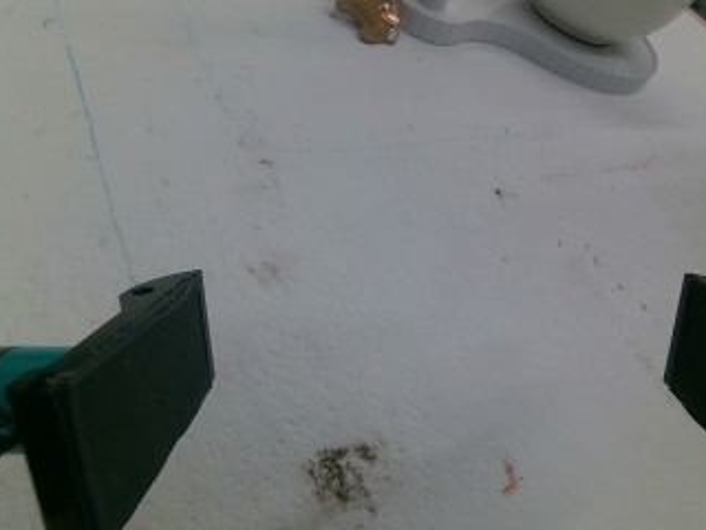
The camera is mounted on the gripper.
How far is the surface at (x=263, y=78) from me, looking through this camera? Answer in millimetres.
About 241 millimetres from the camera.
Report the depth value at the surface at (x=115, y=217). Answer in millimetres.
Roughly 173 millimetres.
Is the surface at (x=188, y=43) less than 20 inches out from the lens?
yep
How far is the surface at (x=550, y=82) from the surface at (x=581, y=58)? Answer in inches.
Roughly 1.4 inches in a straight line.
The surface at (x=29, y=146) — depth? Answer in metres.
0.181 metres or so.
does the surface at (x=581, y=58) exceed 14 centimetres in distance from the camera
yep
